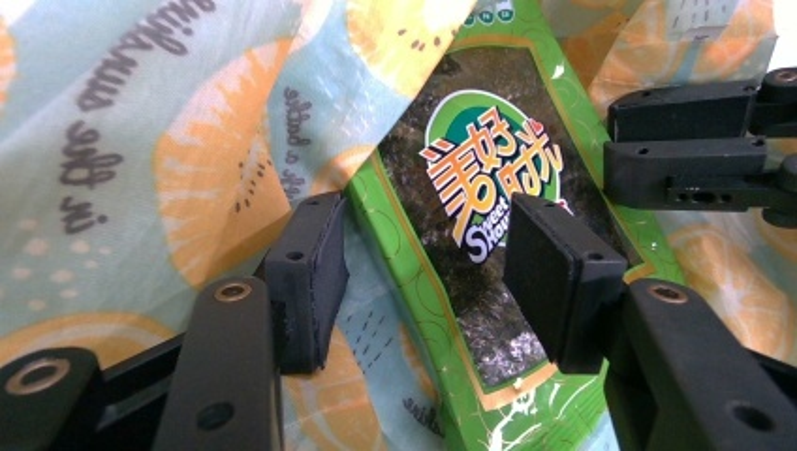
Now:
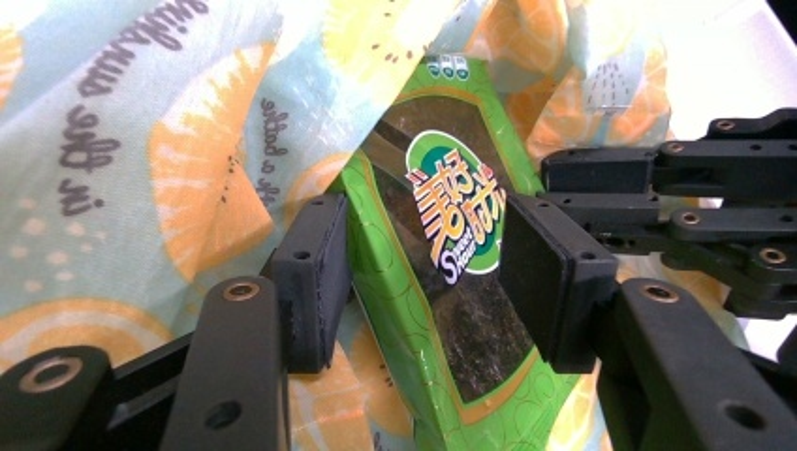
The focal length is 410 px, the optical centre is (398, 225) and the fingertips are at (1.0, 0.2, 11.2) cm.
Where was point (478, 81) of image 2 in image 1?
[526, 20]
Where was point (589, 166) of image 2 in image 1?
[669, 108]
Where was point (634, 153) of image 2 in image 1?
[729, 88]
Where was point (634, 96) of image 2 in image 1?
[732, 15]
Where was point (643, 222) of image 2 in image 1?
[743, 172]
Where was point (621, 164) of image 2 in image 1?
[711, 103]
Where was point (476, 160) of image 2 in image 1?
[521, 116]
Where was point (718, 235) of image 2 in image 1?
out of view
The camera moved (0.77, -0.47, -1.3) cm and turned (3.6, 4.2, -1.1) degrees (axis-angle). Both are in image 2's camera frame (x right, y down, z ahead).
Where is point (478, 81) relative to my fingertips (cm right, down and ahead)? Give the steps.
Same point in image 1: (526, 20)
Lens distortion: small
Corrected for the turn = (526, 20) rotated by (-3.6, -4.2, 1.1) degrees = (494, 57)
Parallax in y = 57 − 81 = -24 px
Pixels from centre = 57 − 225 = -168 px
Depth = (focal length × move down − pixels from centre × move ahead) / parallax = (410 × (-0.47) − (-168) × (-1.3)) / (-24) = (-192.7 − 218.4) / (-24) = -411.1 / (-24) = 17.1 cm
Right of the camera = (x − centre x) × depth / focal length = (478 − 398) × 17.1 / 410 = 3.3 cm
Down from the camera = (y − centre y) × depth / focal length = (81 − 225) × 17.1 / 410 = -6.0 cm
Offset = (right, down, depth) − fingertips = (3.3, -6.0, 17.1) − (1.0, 0.2, 11.2) = (2.3, -6.2, 5.9) cm
Between the fingers? no
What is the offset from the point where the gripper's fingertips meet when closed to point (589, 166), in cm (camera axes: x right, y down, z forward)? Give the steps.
Same point in image 1: (669, 108)
Lens distortion: small
Corrected for the turn = (669, 108) rotated by (-3.6, -4.2, 1.1) degrees = (626, 144)
Parallax in x = 626 − 589 = 37 px
Pixels from centre = 626 − 398 = 228 px
Depth = (focal length × move right − pixels from centre × move ahead) / parallax = (410 × 0.77 − 228 × (-1.3)) / 37 = (315.7 − (-296.4)) / 37 = 612.1 / 37 = 16.5 cm
Right of the camera = (x − centre x) × depth / focal length = (589 − 398) × 16.5 / 410 = 7.7 cm
Down from the camera = (y − centre y) × depth / focal length = (166 − 225) × 16.5 / 410 = -2.4 cm
Offset = (right, down, depth) − fingertips = (7.7, -2.4, 16.5) − (1.0, 0.2, 11.2) = (6.7, -2.6, 5.3) cm
Between the fingers? no
